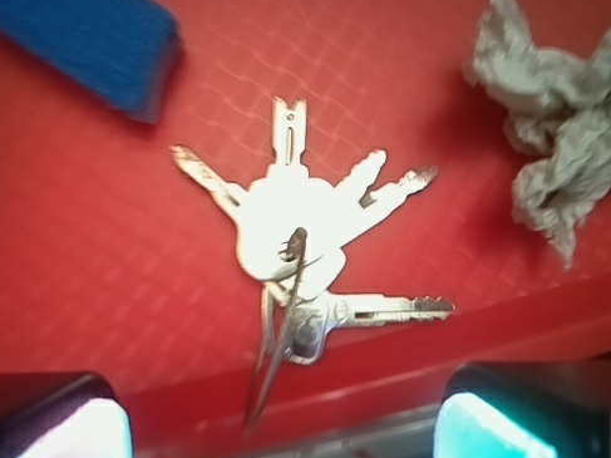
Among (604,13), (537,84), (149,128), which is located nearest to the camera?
(537,84)

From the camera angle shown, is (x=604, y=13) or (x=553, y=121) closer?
(x=553, y=121)

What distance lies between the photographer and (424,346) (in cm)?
12.1

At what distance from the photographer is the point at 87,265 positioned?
11.8 centimetres

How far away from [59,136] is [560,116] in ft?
0.479

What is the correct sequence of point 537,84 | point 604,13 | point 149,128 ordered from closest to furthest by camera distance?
1. point 537,84
2. point 149,128
3. point 604,13

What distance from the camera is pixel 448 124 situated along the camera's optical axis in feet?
0.434

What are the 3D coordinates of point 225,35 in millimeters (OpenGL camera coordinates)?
(-24, 59, -127)

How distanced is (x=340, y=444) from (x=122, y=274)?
8.1cm

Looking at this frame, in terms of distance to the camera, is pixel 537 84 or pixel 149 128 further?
pixel 149 128

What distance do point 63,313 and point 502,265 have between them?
136mm

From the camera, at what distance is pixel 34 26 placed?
0.101 meters

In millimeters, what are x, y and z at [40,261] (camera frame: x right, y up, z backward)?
(-79, -9, -116)

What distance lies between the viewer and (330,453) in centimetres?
11.6

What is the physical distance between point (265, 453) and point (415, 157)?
97mm

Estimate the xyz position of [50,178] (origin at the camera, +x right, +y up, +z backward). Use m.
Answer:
(-0.077, 0.016, -0.118)

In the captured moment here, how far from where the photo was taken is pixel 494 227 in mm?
132

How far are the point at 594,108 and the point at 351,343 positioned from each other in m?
0.092

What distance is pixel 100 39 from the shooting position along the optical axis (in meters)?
0.103

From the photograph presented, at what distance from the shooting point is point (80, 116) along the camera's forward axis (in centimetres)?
12.0

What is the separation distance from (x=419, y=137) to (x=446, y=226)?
0.094 ft

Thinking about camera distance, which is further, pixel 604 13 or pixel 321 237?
pixel 604 13

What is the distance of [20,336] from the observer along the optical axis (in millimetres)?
114
